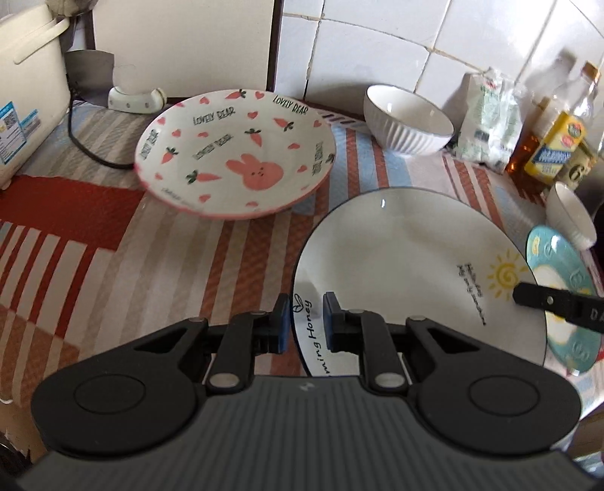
Camera-to-white sun plate at pixel (x=408, y=264) range, in mm? Digits only.
Answer: 202
how far away is the counter at pixel (x=94, y=257) from the surface at (x=116, y=311)
Report lengths in mm. Digits only.
Answer: 58
From the camera, how far is the counter at pixel (x=94, y=257), in mm? Digits only.
Answer: 196
Give the depth of the bunny plate at pixel (x=236, y=153) relative to the camera. Report lengths in mm. Digits only.
Answer: 281
From the camera's point of view, which is nearer: the surface at (x=383, y=14) or the surface at (x=116, y=311)?
Answer: surface at (x=116, y=311)
What distance is there between the bunny plate at pixel (x=236, y=153) and the white sun plate at pixel (x=408, y=264), in mm? Digits only.
Answer: 200
I need to know: is the surface at (x=77, y=313) over 79 mm from the camera?
Answer: yes
